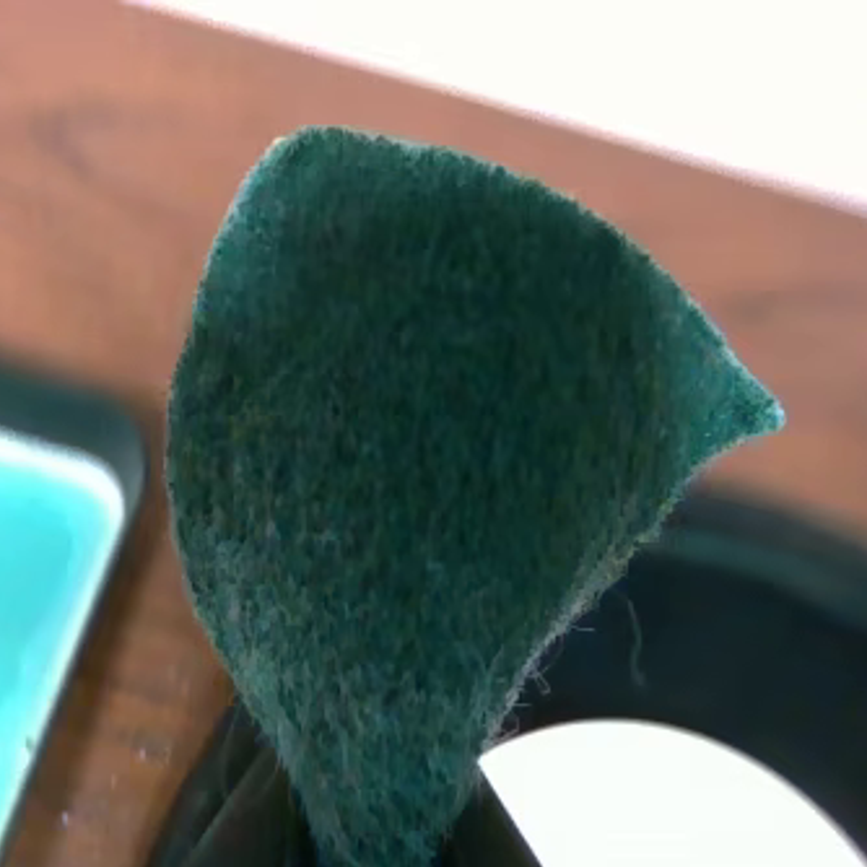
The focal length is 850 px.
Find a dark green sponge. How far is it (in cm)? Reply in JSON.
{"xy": [465, 390], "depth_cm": 8.0}
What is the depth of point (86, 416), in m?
0.264
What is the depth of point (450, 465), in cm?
7.8
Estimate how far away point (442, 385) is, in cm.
8.0
